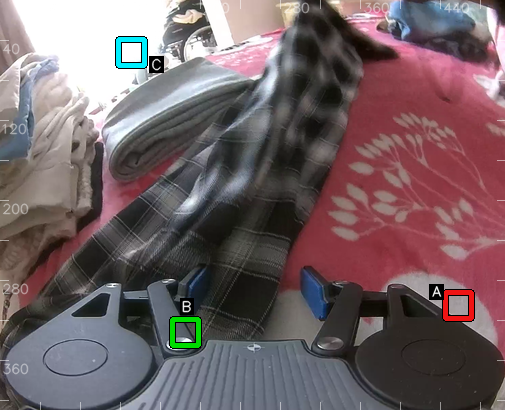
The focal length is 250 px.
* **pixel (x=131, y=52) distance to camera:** 1.999 metres
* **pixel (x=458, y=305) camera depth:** 0.115 metres
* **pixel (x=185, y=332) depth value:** 0.067 metres
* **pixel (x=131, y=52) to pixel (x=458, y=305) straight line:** 2.814 metres
